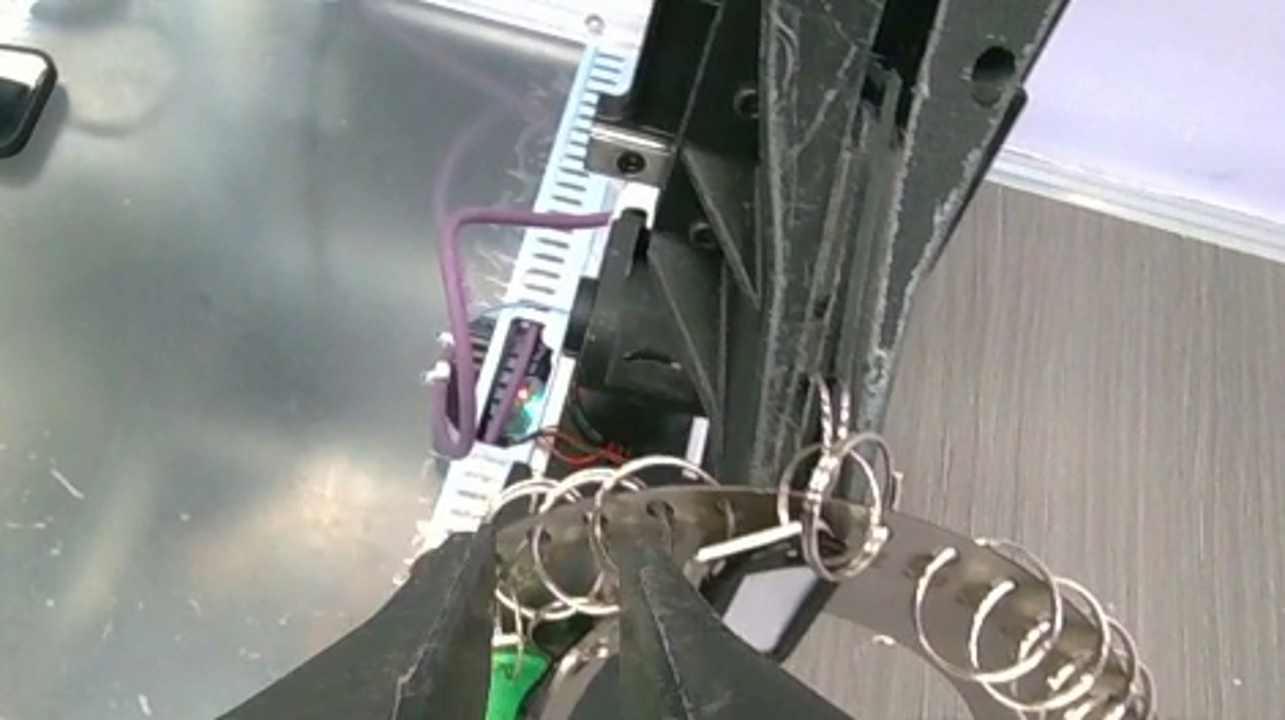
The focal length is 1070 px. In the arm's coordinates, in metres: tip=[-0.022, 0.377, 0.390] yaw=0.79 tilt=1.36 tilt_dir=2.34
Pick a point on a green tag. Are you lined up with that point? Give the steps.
Green tag: pixel (517, 669)
Going straight down, the gripper lands at: (530, 649)
Offset right in the image ~ -0.001 m
Offset up in the image ~ -0.003 m
Image right, in the arm's axes = (cos(yaw), sin(yaw)) = (cos(0.79), sin(0.79)) = (0.704, 0.710)
Image up, in the arm's axes = (-sin(yaw), cos(yaw)) = (-0.710, 0.704)
Move = offset right * image right + offset up * image up = -0.001 * (0.704, 0.710) + (-0.003) * (-0.710, 0.704) = (0.001, -0.003) m
New position = tip + move = (-0.022, 0.377) + (0.001, -0.003) = (-0.021, 0.374) m
Distance to move = sqrt(0.001**2 + (-0.003)**2) = 0.003 m
Lined up (within 0.02 m)? 0.003 < 0.02, so yes
